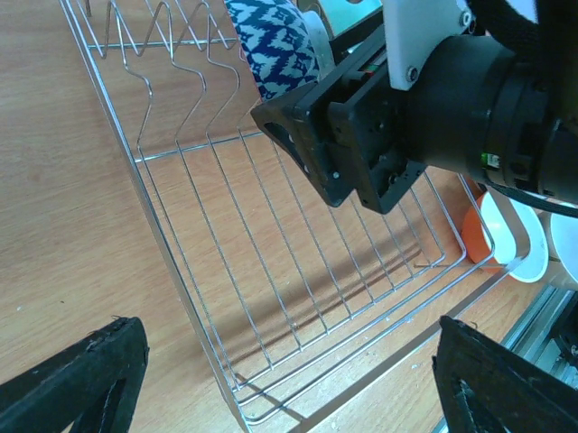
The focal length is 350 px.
In this photo, the way the blue bowl seen at x=271, y=45 must go, left or right, to reach the orange bowl seen at x=471, y=236 is right.
From the camera's view, relative to the rack seen at x=226, y=298, the orange bowl seen at x=471, y=236 is on the right.
Sliding the orange bowl seen at x=471, y=236 over to the blue bowl seen at x=271, y=45 would move it in the image in this vertical direction: up.
the on-screen vertical direction for getting the rack seen at x=226, y=298 to the blue bowl seen at x=271, y=45 is up
toward the blue bowl seen at x=271, y=45, the camera-relative depth direction for the orange bowl seen at x=471, y=236: closer
In terms of distance from the viewer, the blue bowl seen at x=271, y=45 is, compared with the rack seen at x=226, y=298, closer.
